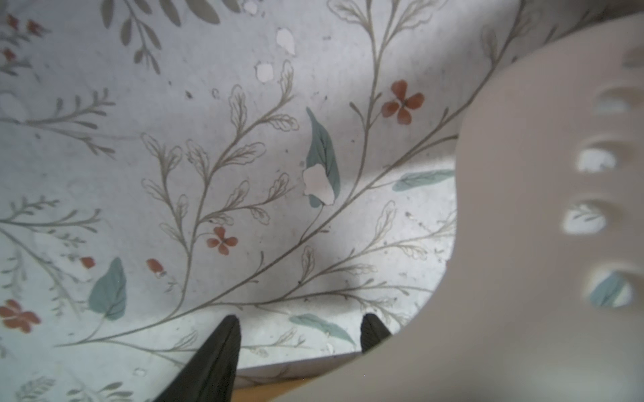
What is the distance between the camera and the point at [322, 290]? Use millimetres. about 100 millimetres
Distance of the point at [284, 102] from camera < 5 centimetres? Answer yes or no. no
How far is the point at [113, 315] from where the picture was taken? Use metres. about 0.107 metres
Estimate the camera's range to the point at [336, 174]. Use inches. about 3.5 inches
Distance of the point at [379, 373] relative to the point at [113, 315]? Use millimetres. about 121 millimetres
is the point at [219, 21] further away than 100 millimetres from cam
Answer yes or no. no
